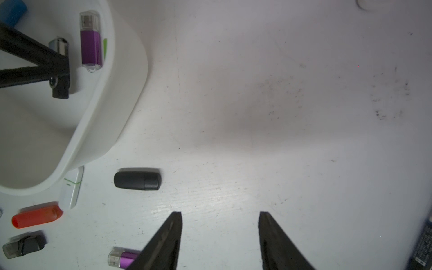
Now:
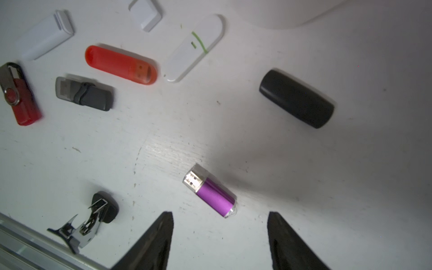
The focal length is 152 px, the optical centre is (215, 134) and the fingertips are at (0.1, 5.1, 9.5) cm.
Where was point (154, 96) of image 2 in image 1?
[67, 221]
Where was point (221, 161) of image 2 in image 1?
[126, 236]
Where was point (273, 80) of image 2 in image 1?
[119, 177]
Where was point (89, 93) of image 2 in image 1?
[26, 245]
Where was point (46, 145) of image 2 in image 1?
out of view
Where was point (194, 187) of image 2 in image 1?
[116, 264]
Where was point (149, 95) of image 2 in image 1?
[64, 222]
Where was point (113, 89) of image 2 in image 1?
[42, 231]
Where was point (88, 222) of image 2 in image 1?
out of view
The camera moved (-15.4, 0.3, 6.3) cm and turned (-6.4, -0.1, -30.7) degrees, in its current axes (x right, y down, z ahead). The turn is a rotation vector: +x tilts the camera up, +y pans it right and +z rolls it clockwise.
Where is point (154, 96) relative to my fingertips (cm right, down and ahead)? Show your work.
Match in image 1: (67, 221)
Lens distortion: small
Corrected for the turn = (67, 221) rotated by (6.4, 0.1, 30.7) degrees = (53, 117)
Shift in x = 53 - 154 = -101 px
Pixels from centre = 53 - 215 = -162 px
Depth = (focal length * move right - pixels from centre * move ahead) / shift = (152 * (-15.4) - (-162) * 6.3) / (-101) = (-2340.8 - (-1020.6)) / (-101) = -1320.2 / (-101) = 13.1 cm
Right of the camera ~ -5.3 cm
Down from the camera ~ -3.1 cm
Offset = (right, down, depth) - fingertips = (-5.3, -3.1, 13.1) - (0.1, 5.1, 9.5) = (-5.4, -8.2, 3.6) cm
If I closed now, would that point be between the fingertips? no
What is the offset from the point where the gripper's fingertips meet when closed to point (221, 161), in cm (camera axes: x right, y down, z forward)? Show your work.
Match in image 1: (126, 236)
Lens distortion: small
Corrected for the turn = (126, 236) rotated by (6.4, 0.1, 30.7) degrees = (97, 158)
Shift in x = 97 - 221 = -124 px
Pixels from centre = 97 - 215 = -118 px
Depth = (focal length * move right - pixels from centre * move ahead) / shift = (152 * (-15.4) - (-118) * 6.3) / (-124) = (-2340.8 - (-743.4)) / (-124) = -1597.4 / (-124) = 12.9 cm
Right of the camera ~ 0.5 cm
Down from the camera ~ 2.1 cm
Offset = (right, down, depth) - fingertips = (0.5, 2.1, 12.9) - (0.1, 5.1, 9.5) = (0.4, -3.0, 3.4) cm
If I closed now, would that point be between the fingertips? no
